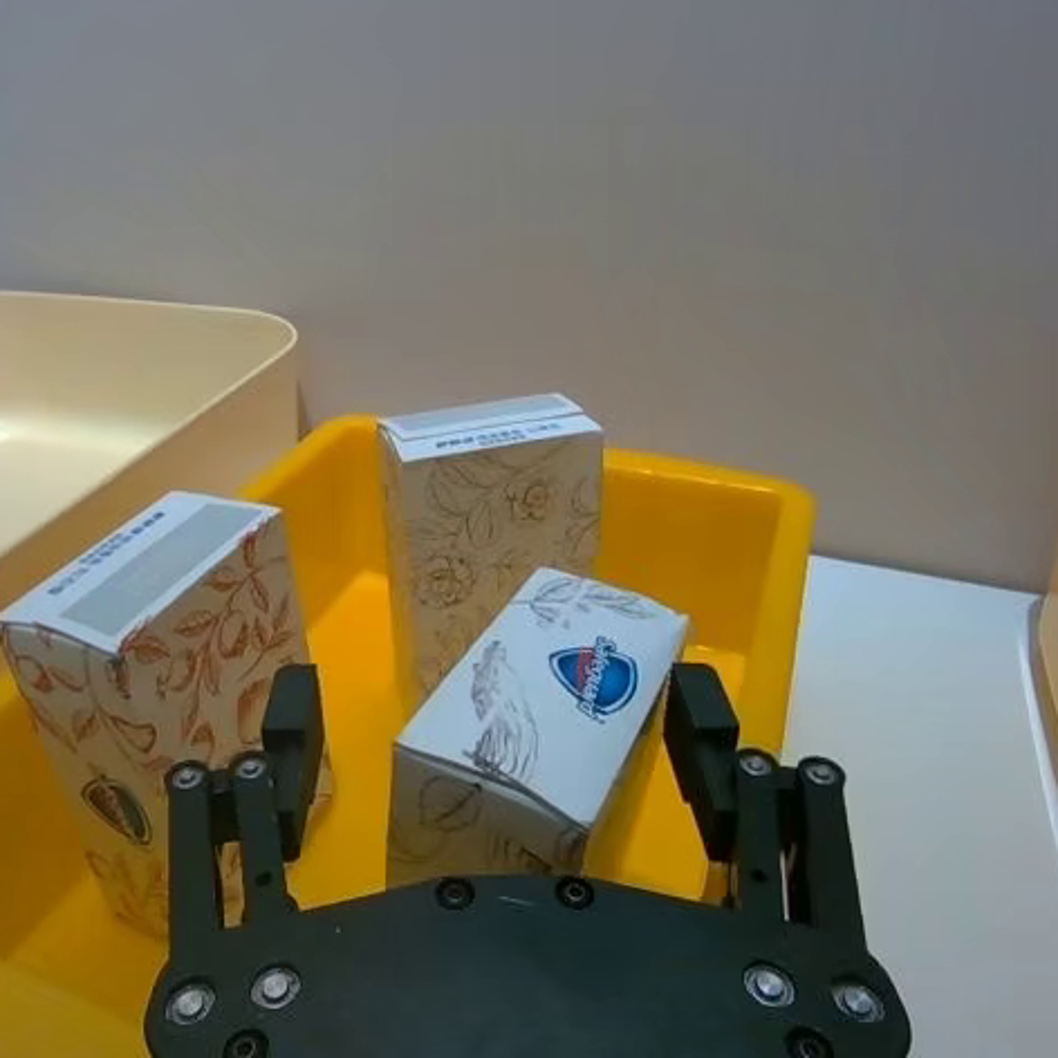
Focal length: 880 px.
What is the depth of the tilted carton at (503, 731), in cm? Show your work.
Real span ≈ 3.5 cm
Endpoints: (427, 695), (615, 784)
Apparent span = √((615 − 427)² + (784 − 695)²) = 208 px
Distance = focal length × real span ÷ apparent span = 880 × 3.5 ÷ 208 = 14.8 cm
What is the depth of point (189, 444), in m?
0.333
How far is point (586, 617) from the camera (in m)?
0.171
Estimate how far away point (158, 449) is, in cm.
31.4
